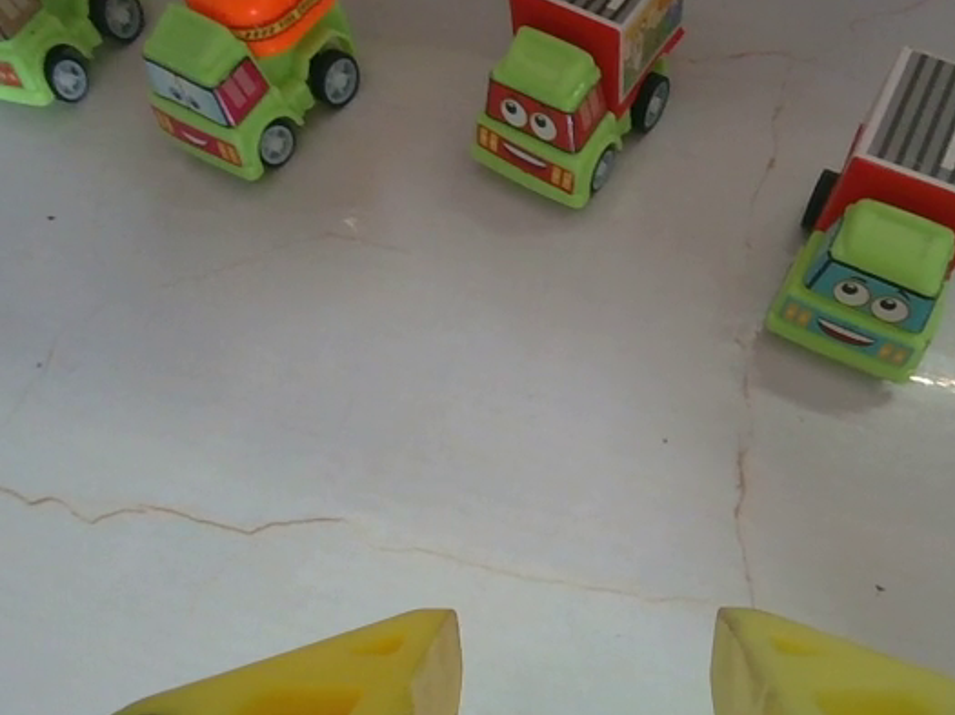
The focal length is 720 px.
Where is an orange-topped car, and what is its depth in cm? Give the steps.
Location: (246, 55)
Endpoints: (146, 68), (359, 68)
Span in pixels = 359 - 146 = 213 px
Physical span ~ 4.6 cm
Depth = focal length * physical span / span in pixels = 720 * 4.6 / 213 = 15.5 cm
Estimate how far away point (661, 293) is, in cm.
15.3
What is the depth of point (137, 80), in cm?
18.2
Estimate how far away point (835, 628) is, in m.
0.13
